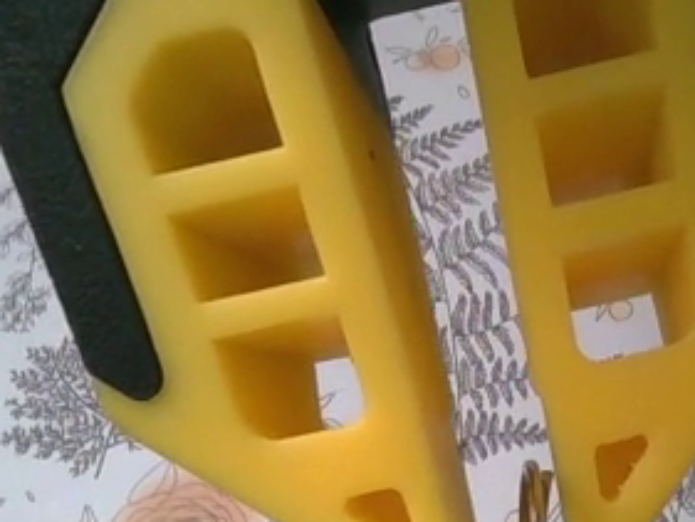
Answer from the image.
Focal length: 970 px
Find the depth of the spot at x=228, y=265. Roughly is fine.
9 cm from the camera.

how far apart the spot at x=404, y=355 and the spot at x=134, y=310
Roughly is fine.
Somewhere around 2 cm.

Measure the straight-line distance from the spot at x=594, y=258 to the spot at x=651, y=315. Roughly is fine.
21 cm or so.

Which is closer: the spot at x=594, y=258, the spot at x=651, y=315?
I'd say the spot at x=594, y=258.

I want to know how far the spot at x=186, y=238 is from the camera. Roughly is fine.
9 cm.

